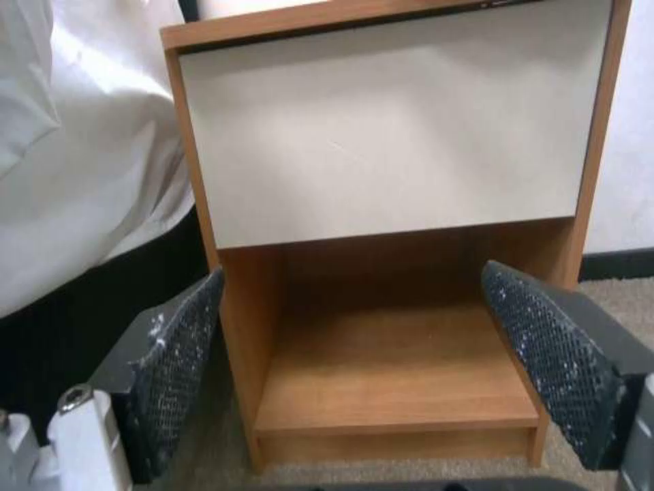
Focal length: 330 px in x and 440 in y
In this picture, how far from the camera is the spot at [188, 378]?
approx. 10 centimeters
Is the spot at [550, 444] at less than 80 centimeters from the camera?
yep
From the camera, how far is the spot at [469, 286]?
approx. 63 centimeters
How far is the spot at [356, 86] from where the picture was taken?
approx. 29 centimeters
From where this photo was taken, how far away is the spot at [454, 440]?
approx. 46 centimeters
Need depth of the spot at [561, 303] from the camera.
approx. 9 centimeters
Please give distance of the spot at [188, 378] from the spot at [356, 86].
approx. 25 centimeters
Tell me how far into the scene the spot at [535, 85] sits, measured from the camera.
approx. 28 centimeters
